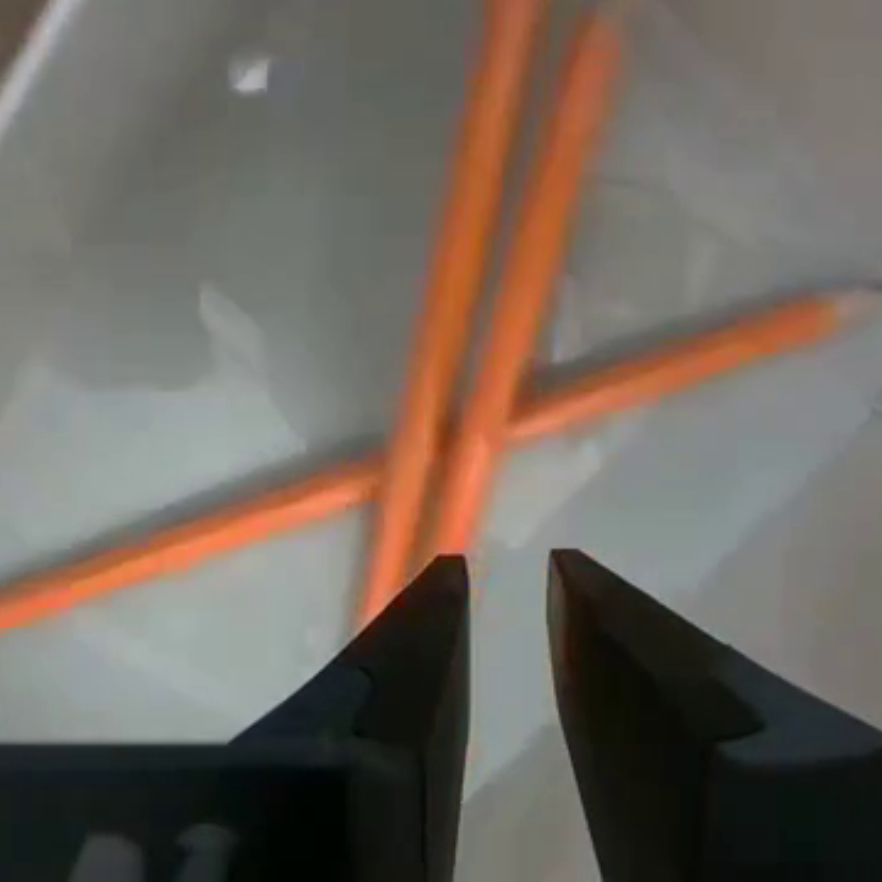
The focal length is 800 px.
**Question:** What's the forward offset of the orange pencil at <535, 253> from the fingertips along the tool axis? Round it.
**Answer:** Approximately 4cm.

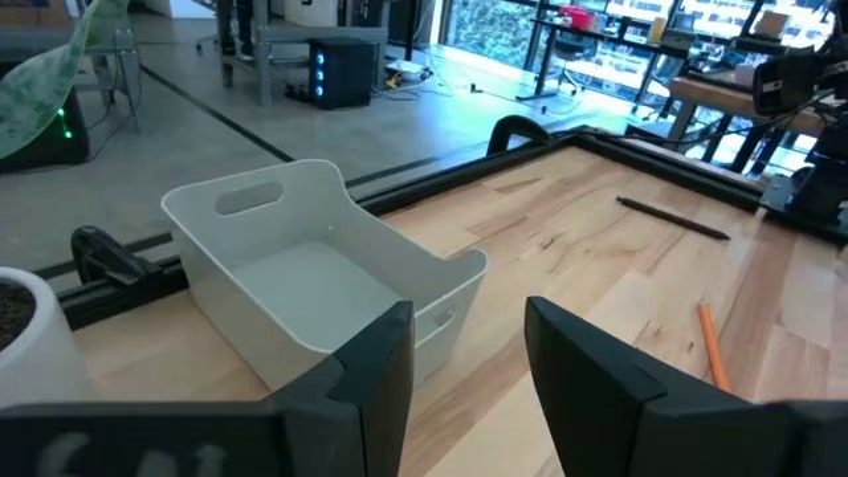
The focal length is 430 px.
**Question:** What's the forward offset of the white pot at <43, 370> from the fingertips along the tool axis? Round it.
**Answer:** Approximately 6cm.

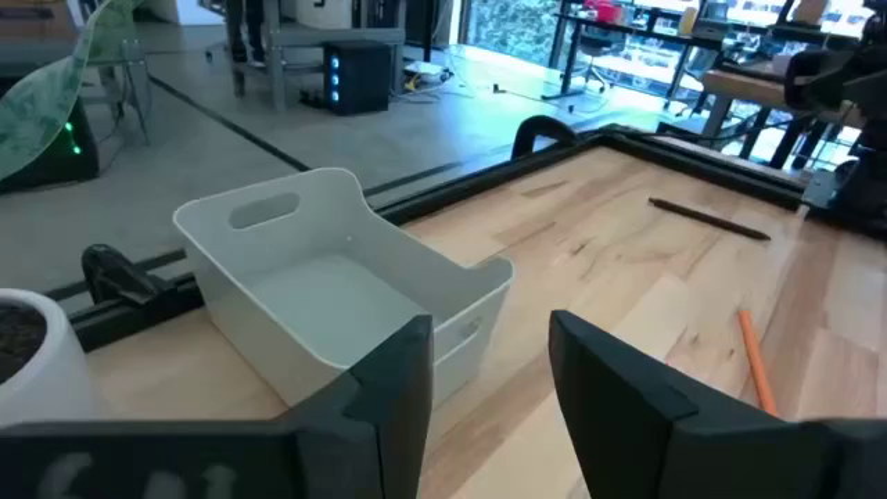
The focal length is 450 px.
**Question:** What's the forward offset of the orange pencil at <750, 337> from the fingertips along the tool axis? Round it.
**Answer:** Approximately 23cm.

